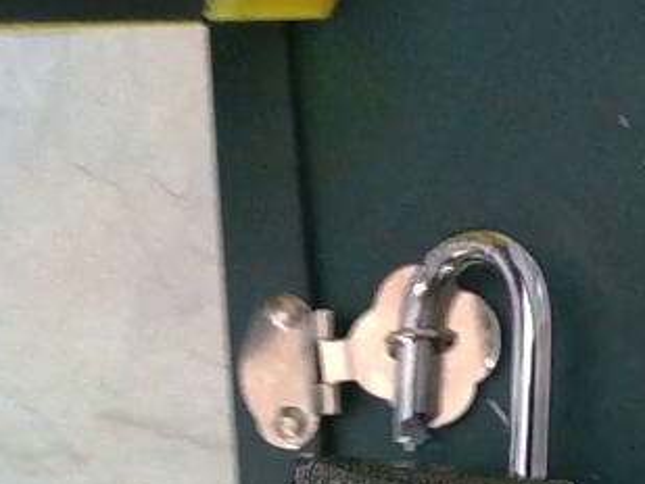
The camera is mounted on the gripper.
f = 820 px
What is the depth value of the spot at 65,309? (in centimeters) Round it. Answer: 33 cm.
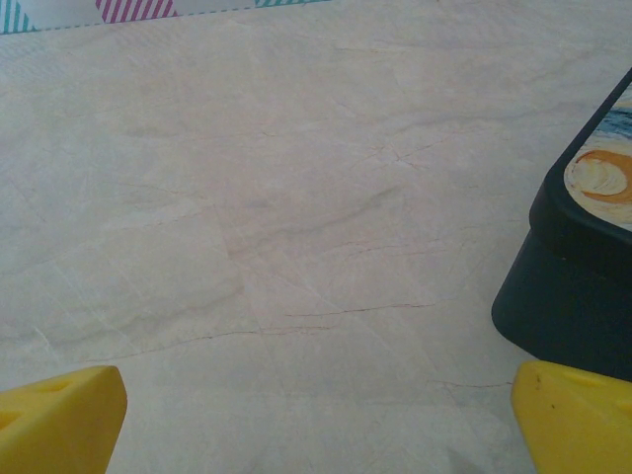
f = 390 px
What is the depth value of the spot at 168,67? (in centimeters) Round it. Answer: 32 cm.
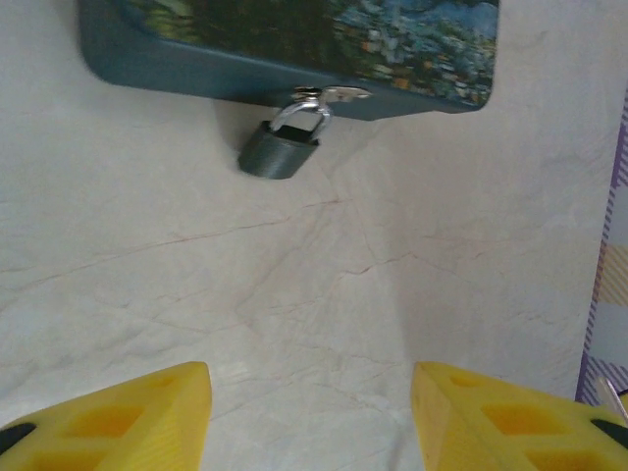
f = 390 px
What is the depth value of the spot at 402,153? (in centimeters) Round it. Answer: 27 cm.
